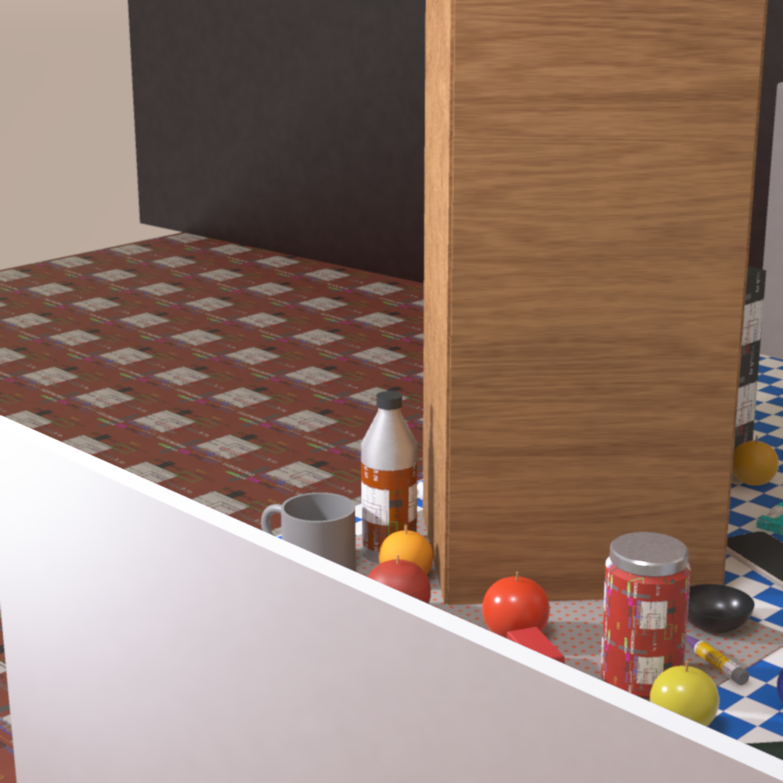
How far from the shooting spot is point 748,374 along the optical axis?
6.881 ft

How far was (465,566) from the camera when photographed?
5.665 ft

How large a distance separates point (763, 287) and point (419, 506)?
0.541 metres

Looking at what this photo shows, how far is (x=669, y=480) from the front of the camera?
171.2 cm

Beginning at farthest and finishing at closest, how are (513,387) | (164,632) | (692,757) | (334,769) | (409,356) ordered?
1. (409,356)
2. (513,387)
3. (164,632)
4. (334,769)
5. (692,757)

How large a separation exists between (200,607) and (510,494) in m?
0.437

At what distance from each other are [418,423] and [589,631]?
297.0 cm

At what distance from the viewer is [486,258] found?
1615 mm

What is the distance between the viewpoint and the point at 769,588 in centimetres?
178.3

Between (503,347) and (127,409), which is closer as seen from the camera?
(503,347)

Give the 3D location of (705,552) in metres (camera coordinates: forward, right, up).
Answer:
(1.744, 0.348, -0.179)

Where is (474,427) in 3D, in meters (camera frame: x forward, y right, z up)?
(1.674, 0.088, -0.038)

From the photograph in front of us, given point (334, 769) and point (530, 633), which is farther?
point (530, 633)

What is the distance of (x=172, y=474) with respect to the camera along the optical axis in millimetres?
4268

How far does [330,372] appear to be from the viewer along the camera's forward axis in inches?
200.69

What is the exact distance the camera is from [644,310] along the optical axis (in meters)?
1.646

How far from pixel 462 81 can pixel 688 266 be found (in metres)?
0.308
